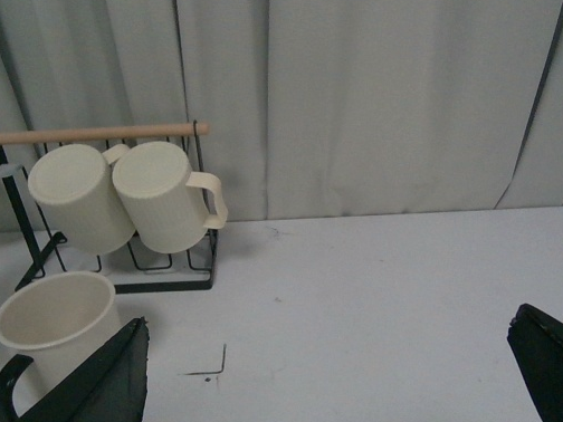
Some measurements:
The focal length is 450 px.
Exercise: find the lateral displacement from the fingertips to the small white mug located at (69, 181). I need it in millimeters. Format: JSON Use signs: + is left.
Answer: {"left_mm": 202}
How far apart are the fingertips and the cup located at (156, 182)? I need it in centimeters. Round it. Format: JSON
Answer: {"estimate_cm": 34}
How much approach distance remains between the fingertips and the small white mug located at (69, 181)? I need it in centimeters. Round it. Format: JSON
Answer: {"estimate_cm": 30}
